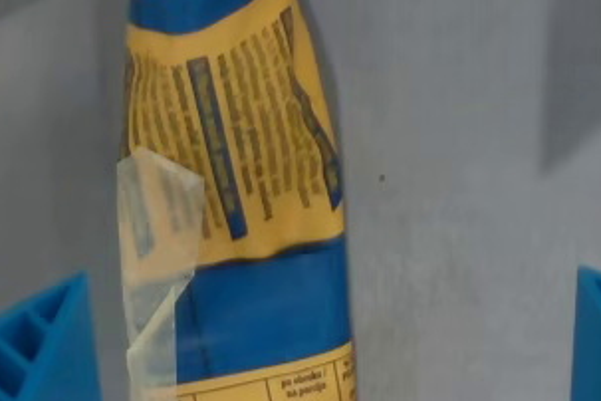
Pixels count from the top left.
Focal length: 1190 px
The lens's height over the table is 222 millimeters.
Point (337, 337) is 20 millimeters above the table.
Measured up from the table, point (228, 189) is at 26 millimeters.
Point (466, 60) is 0 millimeters above the table.
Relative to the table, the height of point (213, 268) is 24 millimeters.
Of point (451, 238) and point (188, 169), point (188, 169) is higher.
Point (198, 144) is 29 millimeters above the table.
